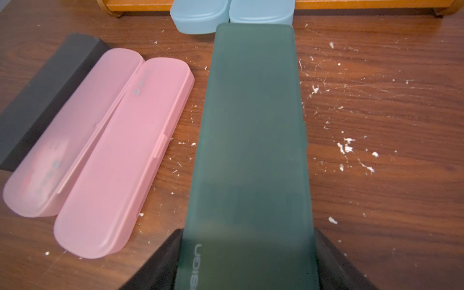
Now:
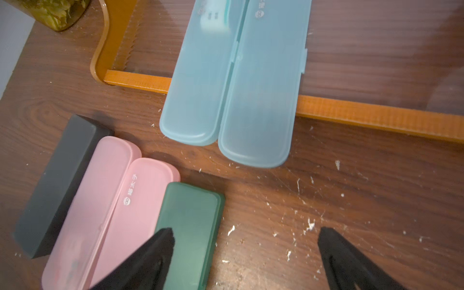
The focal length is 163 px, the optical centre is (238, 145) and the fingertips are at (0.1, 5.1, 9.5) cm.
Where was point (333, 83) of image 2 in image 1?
out of view
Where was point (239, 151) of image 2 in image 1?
[249, 15]
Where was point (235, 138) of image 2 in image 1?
[244, 8]
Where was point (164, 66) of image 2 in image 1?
out of view
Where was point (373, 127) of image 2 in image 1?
[355, 5]
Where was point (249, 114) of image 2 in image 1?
out of view
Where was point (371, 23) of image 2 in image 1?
out of view
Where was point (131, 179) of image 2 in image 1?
[143, 73]
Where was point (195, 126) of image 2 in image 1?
[206, 9]
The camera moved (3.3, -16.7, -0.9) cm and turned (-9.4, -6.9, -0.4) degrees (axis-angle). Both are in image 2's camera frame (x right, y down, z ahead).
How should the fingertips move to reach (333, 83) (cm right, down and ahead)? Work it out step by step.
Match in image 1: out of view, so can't triangulate
Depth by eye: about 18.6 cm
Right of the camera: about 10.9 cm
Down from the camera: about -6.7 cm
Offset = (right, down, depth) - fingertips = (10.9, -6.7, 18.6) - (0.1, 5.1, 9.5) = (10.8, -11.8, 9.1) cm
Would the fingertips close on that exact spot? no
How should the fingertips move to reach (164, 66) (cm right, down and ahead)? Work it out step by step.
Match in image 1: out of view, so can't triangulate
Depth by eye: about 26.2 cm
Right of the camera: about -12.0 cm
Down from the camera: about -12.0 cm
Offset = (right, down, depth) - fingertips = (-12.0, -12.0, 26.2) - (0.1, 5.1, 9.5) = (-12.1, -17.1, 16.7) cm
Would the fingertips close on that exact spot? no
